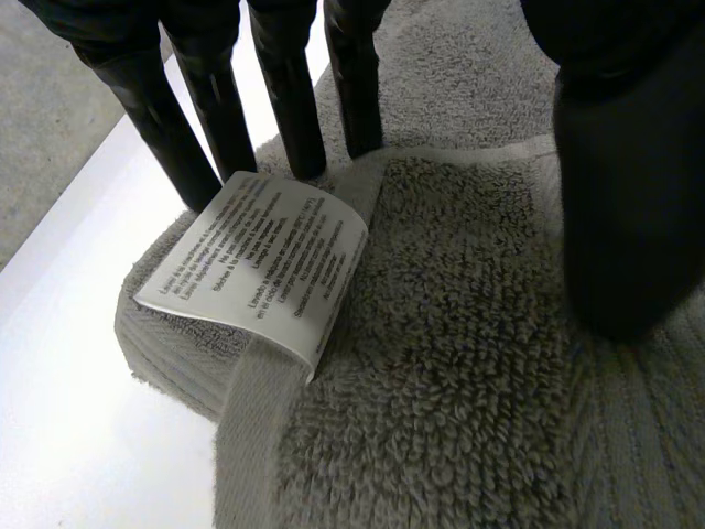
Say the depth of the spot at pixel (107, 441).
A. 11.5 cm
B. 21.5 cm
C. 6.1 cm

B

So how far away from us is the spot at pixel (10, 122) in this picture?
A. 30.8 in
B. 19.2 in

B

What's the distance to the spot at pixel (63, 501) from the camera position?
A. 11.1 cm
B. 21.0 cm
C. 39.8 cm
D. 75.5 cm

B

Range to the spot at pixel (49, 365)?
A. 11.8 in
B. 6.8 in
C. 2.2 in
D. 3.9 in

A

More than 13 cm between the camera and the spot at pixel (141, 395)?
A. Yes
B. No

A

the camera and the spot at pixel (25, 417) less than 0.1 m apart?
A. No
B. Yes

A

